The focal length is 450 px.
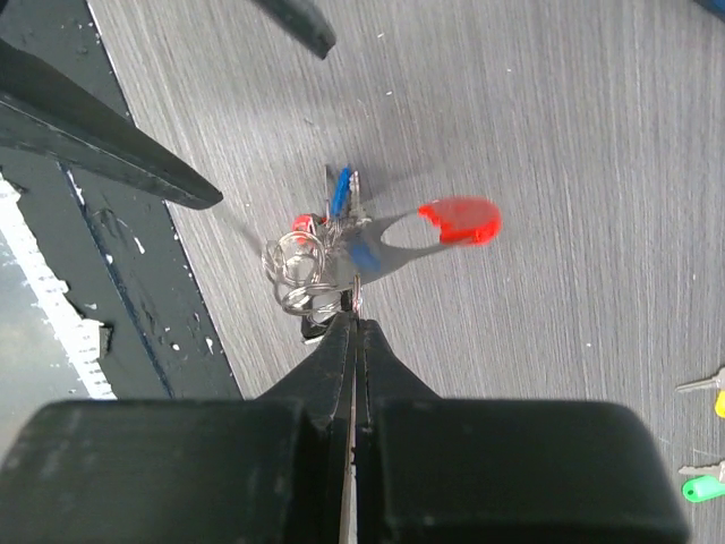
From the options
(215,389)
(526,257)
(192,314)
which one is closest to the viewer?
(526,257)

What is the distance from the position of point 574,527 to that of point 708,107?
35.7 centimetres

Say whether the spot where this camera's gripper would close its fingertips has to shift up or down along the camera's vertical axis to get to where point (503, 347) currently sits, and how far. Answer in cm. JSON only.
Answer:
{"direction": "down", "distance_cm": 4.3}

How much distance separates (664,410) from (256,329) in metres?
0.351

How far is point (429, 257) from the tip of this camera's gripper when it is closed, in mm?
189

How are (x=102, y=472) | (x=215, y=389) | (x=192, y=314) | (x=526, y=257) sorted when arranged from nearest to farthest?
(x=102, y=472) < (x=526, y=257) < (x=192, y=314) < (x=215, y=389)

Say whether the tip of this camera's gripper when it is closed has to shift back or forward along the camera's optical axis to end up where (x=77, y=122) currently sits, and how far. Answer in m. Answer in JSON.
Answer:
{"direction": "back", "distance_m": 0.047}

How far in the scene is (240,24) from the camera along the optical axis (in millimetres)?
276

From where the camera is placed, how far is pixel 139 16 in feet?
0.901

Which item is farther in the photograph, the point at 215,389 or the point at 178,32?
the point at 215,389

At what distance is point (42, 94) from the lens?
0.104m

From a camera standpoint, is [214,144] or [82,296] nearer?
[214,144]

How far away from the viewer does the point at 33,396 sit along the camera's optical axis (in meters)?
0.378

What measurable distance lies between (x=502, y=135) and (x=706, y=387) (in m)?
0.273

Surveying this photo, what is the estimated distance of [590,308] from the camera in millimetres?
342

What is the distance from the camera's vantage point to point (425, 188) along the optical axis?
311mm

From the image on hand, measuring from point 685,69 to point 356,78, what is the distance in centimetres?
21.0

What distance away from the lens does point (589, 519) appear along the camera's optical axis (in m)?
0.029

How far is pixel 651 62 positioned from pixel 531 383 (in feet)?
0.808

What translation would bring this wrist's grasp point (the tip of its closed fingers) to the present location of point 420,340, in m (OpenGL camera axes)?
(0.048, -0.037, -0.205)

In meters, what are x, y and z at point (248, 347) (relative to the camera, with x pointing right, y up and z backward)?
(-0.094, -0.061, -0.360)

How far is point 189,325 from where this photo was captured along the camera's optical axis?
35.3 cm

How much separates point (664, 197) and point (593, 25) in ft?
0.420

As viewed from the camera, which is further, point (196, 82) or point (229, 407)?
point (196, 82)

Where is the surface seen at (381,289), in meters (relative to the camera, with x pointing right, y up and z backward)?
(0.013, -0.014, -0.339)

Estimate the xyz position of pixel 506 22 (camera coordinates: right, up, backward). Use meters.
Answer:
(0.088, 0.154, -0.272)

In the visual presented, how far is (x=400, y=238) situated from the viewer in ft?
1.064
